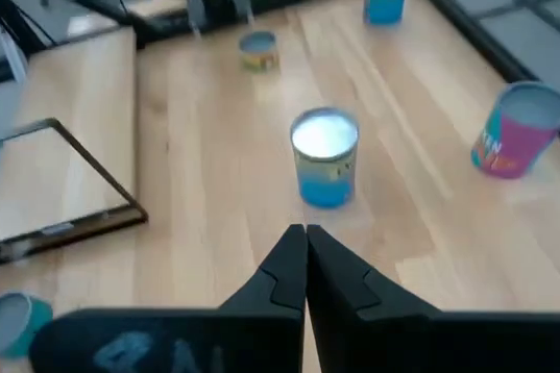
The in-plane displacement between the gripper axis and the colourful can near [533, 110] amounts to 25 cm right and 1 cm up.
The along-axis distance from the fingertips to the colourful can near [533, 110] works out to 24 cm.
